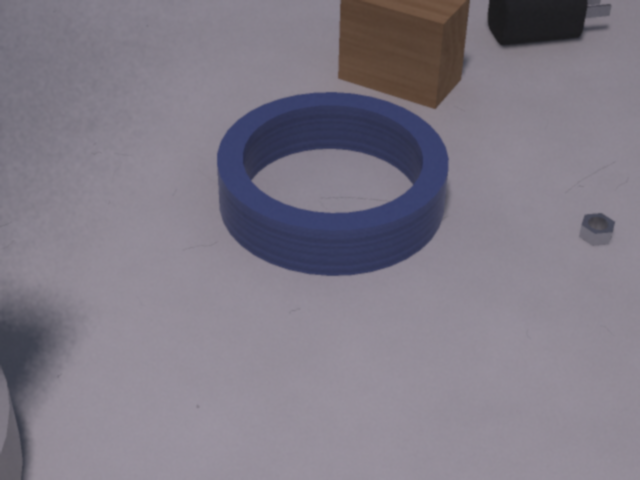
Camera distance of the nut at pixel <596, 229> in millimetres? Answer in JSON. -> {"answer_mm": 473}
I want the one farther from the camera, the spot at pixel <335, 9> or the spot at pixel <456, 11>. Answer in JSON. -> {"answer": "spot at pixel <335, 9>"}
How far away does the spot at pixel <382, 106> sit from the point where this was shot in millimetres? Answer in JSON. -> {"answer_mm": 509}
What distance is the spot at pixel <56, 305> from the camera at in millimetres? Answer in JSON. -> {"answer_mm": 444}
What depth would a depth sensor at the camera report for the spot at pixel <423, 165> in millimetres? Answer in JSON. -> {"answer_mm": 477}
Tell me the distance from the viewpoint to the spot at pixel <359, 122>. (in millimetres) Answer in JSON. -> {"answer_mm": 513}
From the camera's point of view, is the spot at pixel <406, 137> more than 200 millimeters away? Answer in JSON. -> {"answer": true}
